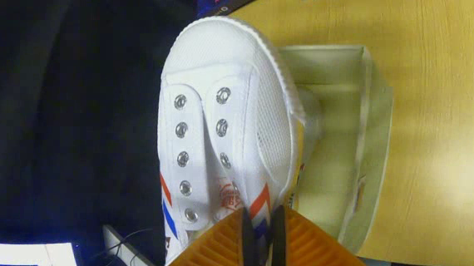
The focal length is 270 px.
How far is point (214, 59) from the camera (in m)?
0.133
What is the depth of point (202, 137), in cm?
12.9
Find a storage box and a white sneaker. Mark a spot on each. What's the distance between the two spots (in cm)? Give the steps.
Storage box: at (338, 189), depth ≈ 36.6 cm
White sneaker: at (231, 110), depth ≈ 12.7 cm
Offset across the image ≈ 18.4 cm
Depth offset = 36.6 - 12.7 = 23.9 cm
Total distance = √(offset across the image² + depth offset²) = √(18.4² + 23.9²) = 30.2 cm
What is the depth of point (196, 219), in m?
0.126
